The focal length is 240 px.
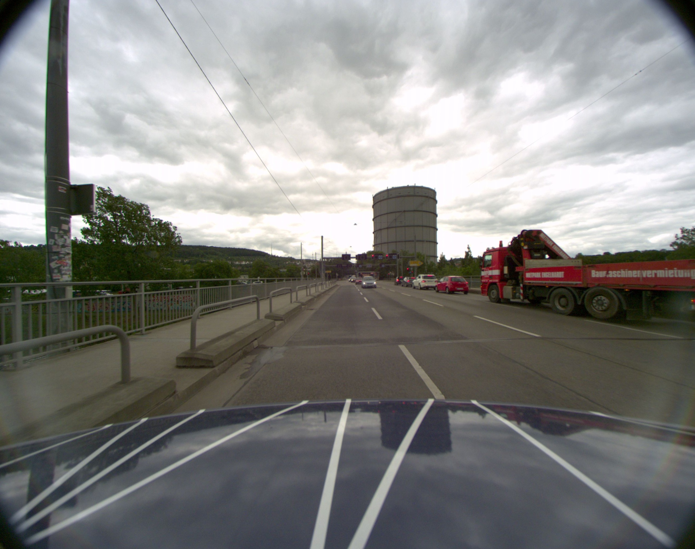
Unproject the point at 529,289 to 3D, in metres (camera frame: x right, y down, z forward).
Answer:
(7.98, 0.53, 10.76)

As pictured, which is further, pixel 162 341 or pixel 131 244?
pixel 131 244

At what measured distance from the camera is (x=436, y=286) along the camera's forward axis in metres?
22.6

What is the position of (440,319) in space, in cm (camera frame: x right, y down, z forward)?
(315, 146, 844)

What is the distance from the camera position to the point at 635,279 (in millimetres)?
6538

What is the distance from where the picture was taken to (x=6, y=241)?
154ft

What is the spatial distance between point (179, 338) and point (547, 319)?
36.7 feet

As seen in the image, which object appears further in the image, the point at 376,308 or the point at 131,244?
the point at 131,244

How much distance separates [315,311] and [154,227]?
196ft

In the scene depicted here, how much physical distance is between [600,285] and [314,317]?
9.55m

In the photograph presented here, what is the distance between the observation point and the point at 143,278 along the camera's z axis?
166 ft

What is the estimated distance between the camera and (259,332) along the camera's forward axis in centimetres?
613

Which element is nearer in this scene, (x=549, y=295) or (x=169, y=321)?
(x=169, y=321)

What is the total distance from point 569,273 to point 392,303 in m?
7.34

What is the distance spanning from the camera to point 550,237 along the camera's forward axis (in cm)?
1105

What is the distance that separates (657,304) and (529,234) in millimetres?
5409

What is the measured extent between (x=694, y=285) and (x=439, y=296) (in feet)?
39.3

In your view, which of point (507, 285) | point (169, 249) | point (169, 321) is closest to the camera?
point (169, 321)

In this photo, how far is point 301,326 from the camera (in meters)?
8.24

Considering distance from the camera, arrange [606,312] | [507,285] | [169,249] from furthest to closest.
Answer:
1. [169,249]
2. [507,285]
3. [606,312]

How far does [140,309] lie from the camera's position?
601 cm

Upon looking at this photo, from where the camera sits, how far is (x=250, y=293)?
1267 centimetres

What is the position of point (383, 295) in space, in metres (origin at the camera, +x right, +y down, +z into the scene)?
(2.58, 1.39, 18.36)
